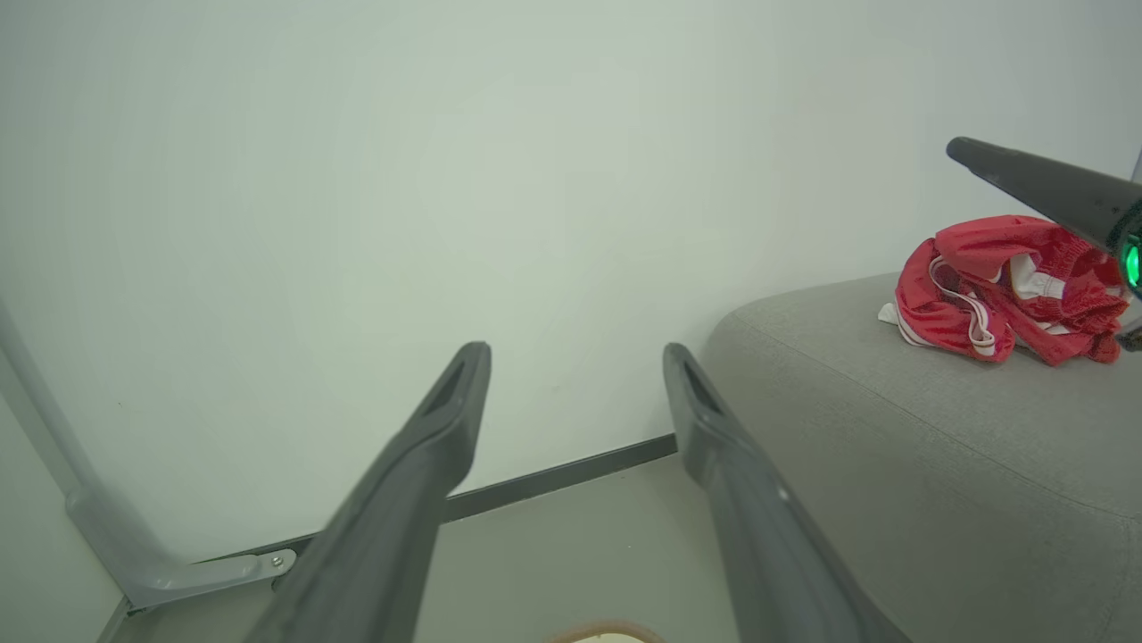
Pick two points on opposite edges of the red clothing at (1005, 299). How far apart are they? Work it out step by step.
Physical size ≈ 15.6 cm
Edge pixels: (994, 361), (1022, 216)
Size in pixels = sqrt((1022 - 994)^2 + (361 - 216)^2) = 148 px
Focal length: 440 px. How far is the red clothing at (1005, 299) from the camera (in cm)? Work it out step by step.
Distance = focal length * physical size / size in pixels = 440 * 15.6 / 148 = 46.4 cm
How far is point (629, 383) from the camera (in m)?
0.79
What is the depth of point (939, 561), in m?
0.41
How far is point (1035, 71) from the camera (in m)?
0.84
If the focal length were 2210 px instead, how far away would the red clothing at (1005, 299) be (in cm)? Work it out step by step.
Distance = focal length * physical size / size in pixels = 2210 * 15.6 / 148 = 232.9 cm
